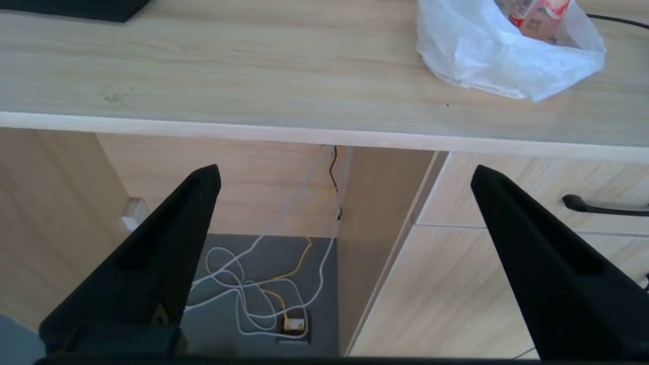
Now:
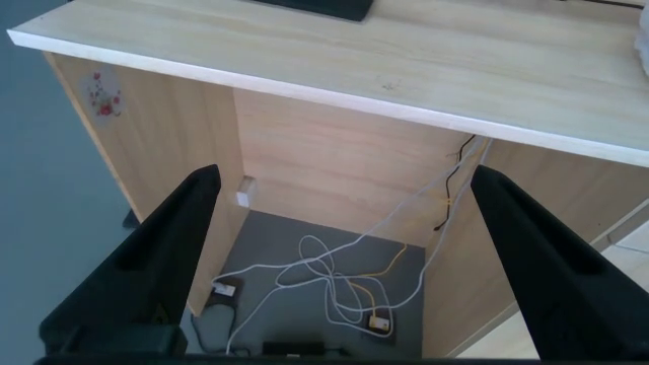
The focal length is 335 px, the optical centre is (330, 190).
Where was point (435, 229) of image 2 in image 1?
[338, 219]
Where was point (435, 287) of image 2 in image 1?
[340, 278]
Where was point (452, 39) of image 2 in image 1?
[225, 31]
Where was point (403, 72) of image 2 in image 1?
[142, 77]
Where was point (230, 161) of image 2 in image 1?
[99, 186]
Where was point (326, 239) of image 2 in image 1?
[232, 248]
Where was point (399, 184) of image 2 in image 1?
[287, 181]
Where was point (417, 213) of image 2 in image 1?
[315, 207]
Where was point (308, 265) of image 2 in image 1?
[216, 278]
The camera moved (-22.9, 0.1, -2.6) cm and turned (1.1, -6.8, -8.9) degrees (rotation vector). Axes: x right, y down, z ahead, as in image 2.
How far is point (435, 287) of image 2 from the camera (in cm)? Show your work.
Match in image 1: (340, 278)
Lens distortion: small
With the camera's turn undone = (340, 278) rotated by (-1.1, 6.8, 8.9) degrees = (366, 289)
Disparity in x = 366 − 435 = -69 px
Pixels from centre = 366 − 330 = 36 px
Depth = (focal length × move right − pixels from centre × move ahead) / disparity = (335 × (-22.9) − 36 × (-2.6)) / (-69) = (-7671.5 − (-93.6)) / (-69) = -7577.9 / (-69) = 109.8 cm
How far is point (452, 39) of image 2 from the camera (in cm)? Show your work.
Match in image 1: (225, 31)
Lens distortion: small
With the camera's turn undone = (225, 31) rotated by (-1.1, 6.8, 8.9) degrees = (292, 32)
Disparity in x = 292 − 452 = -160 px
Pixels from centre = 292 − 330 = -38 px
Depth = (focal length × move right − pixels from centre × move ahead) / disparity = (335 × (-22.9) − (-38) × (-2.6)) / (-160) = (-7671.5 − 98.8) / (-160) = -7770.3 / (-160) = 48.6 cm
